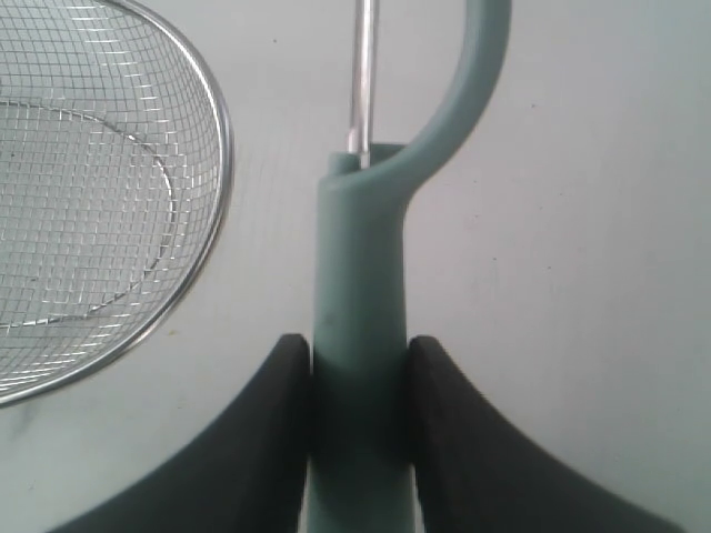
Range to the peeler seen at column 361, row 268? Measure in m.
Looks like 0.103m.
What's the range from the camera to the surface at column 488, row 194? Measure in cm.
I'd say 29.1cm.
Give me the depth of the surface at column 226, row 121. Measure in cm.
Somewhere near 24.6cm.
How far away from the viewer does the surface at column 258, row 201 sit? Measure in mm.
About 299mm.
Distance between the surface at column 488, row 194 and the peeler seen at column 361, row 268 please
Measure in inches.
Around 8.0in.
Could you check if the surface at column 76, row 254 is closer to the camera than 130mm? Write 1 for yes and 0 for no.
0
